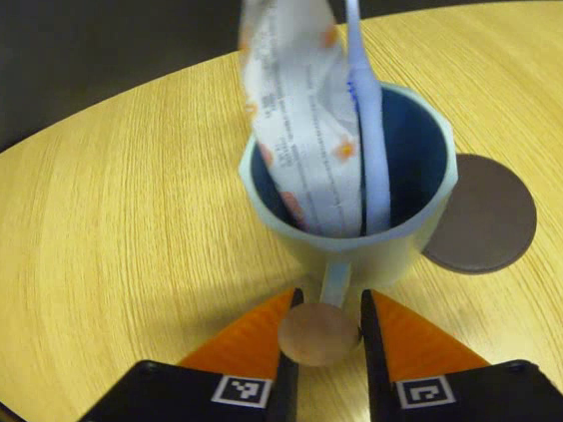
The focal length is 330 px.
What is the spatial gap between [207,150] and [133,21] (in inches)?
5.94

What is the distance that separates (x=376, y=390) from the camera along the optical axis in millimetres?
76

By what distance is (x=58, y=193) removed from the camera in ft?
0.976

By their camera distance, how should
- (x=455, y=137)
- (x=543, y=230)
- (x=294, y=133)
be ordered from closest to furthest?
(x=294, y=133) < (x=543, y=230) < (x=455, y=137)

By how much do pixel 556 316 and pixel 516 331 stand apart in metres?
0.036

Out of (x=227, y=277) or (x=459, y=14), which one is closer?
(x=227, y=277)

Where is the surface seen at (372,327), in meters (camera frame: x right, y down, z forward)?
(0.032, 0.051, 0.110)

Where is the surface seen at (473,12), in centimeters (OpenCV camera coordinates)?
(24.7, -28.8, 28.2)

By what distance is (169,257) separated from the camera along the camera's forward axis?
0.788 feet

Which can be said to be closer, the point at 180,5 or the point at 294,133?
the point at 294,133

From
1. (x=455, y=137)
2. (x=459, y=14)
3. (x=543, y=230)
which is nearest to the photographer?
(x=543, y=230)

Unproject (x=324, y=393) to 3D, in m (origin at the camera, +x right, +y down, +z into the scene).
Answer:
(0.022, 0.137, 0.176)

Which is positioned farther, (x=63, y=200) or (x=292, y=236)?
(x=63, y=200)

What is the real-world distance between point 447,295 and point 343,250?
126 mm

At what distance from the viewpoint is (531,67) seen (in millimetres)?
243

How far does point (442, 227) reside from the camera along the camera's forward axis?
20.2 cm

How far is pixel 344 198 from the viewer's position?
11.7 cm

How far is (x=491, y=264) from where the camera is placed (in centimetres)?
18.3

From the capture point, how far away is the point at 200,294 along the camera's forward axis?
22.3 centimetres

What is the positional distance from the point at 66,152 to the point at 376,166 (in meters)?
0.373

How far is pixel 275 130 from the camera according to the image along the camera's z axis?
0.103m

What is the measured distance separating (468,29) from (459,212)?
0.282 metres

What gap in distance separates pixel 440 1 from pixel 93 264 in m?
0.454
